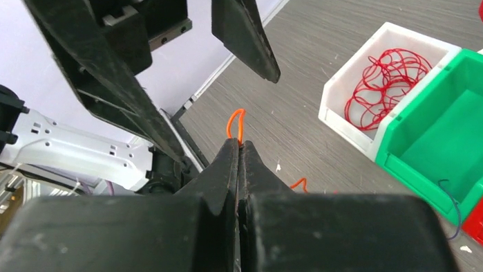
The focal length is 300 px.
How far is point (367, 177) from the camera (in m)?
0.44
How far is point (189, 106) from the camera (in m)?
0.77
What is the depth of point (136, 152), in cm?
47.8
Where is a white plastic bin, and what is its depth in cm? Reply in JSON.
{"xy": [392, 37], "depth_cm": 46.0}
